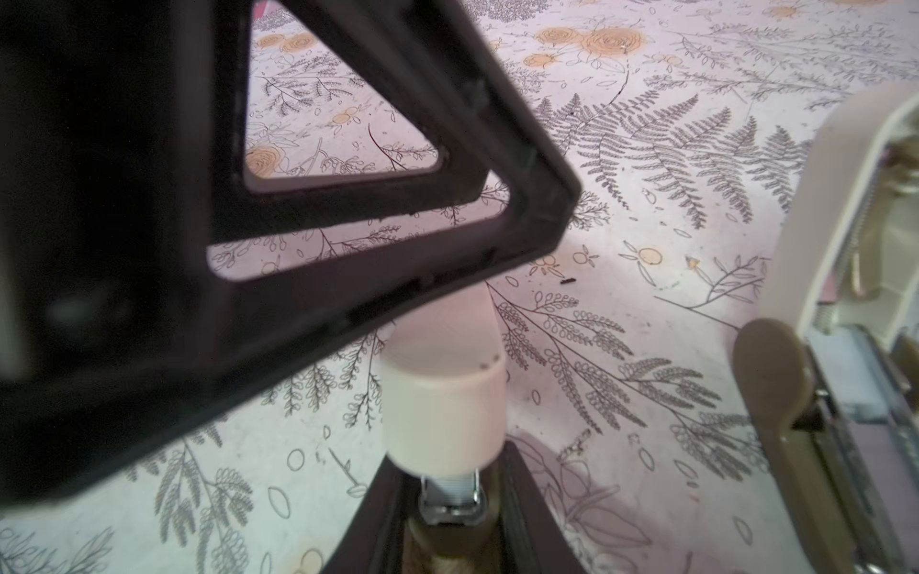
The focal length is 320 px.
Is it a move to the right to line the TCP up with the small stapler at (824,355)? Yes or no?
yes
Depth reading at the small stapler at (824,355) (meters)? Leave out the unit.
0.08
